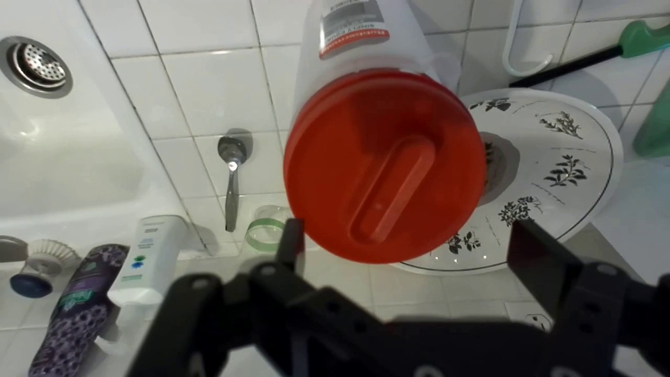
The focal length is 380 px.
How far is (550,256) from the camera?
13.0 centimetres

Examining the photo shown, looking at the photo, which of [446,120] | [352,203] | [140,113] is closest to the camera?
[446,120]

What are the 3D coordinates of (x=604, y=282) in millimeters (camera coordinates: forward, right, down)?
(109, 76, 26)

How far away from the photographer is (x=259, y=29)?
0.41 meters

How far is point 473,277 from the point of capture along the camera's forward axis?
2.007 ft

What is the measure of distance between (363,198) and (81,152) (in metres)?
0.72

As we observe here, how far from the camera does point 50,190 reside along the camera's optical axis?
665 mm

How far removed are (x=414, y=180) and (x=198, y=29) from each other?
318mm

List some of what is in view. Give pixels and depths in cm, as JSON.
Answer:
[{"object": "patterned dish", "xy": [596, 146], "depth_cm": 44.6}]

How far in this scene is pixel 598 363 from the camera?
0.07m

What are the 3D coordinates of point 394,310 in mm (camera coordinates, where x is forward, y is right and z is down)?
(591, 91, 186)

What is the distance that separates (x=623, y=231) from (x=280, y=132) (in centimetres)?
45.6

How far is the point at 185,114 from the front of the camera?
18.86 inches

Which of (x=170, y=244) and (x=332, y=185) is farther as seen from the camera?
(x=170, y=244)

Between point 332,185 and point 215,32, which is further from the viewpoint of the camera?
point 215,32

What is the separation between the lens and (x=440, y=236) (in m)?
0.24

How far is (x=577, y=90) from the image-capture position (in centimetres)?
45.6

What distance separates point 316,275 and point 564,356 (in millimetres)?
591
